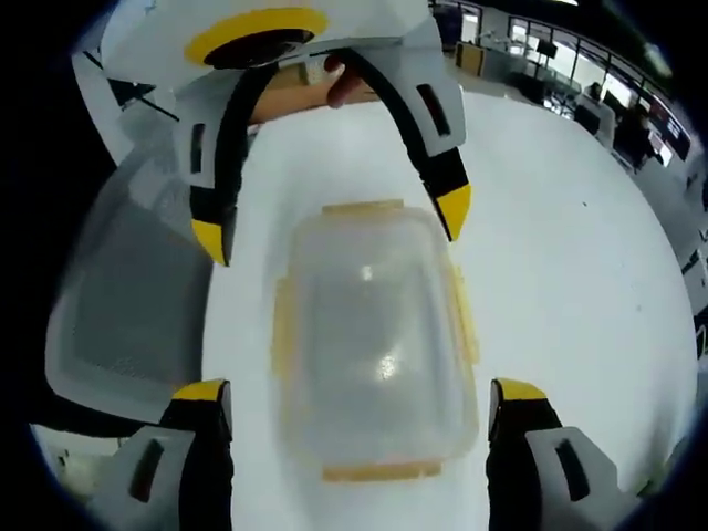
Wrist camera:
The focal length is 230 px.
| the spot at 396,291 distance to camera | 21.5 cm |
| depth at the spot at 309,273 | 23.3 cm |
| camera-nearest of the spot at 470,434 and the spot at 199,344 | The spot at 470,434 |
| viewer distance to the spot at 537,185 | 27.5 cm |
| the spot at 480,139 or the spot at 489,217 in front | The spot at 489,217 |
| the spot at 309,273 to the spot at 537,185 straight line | 36.7 cm |
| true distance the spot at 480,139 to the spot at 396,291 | 34.8 cm |
